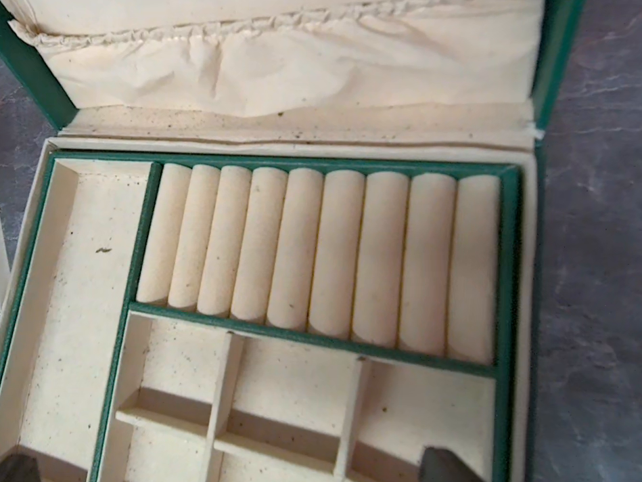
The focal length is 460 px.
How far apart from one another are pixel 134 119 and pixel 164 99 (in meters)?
0.028

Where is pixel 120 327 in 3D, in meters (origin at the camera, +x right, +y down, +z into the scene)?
(-0.090, 0.036, 0.191)

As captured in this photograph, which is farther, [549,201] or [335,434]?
[549,201]

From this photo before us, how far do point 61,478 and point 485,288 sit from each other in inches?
7.88

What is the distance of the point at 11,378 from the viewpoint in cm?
20.2

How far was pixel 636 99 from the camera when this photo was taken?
235 mm

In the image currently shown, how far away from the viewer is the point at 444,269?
7.09 inches

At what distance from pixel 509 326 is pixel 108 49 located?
0.633 feet

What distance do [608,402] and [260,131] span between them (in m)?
0.174

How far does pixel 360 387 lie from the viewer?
17.2 centimetres

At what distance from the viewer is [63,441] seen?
0.203 metres

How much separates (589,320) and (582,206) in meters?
0.046

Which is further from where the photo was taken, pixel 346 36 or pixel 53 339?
pixel 53 339

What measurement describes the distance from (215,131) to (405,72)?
0.279ft

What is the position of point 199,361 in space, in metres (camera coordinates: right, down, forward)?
(-0.055, 0.050, 0.198)

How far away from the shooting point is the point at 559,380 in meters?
0.217

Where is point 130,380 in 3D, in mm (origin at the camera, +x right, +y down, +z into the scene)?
(-86, 58, 193)

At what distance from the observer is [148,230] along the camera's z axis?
201 millimetres

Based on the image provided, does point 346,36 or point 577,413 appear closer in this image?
point 346,36

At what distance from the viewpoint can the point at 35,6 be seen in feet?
0.610

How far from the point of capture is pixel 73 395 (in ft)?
0.680
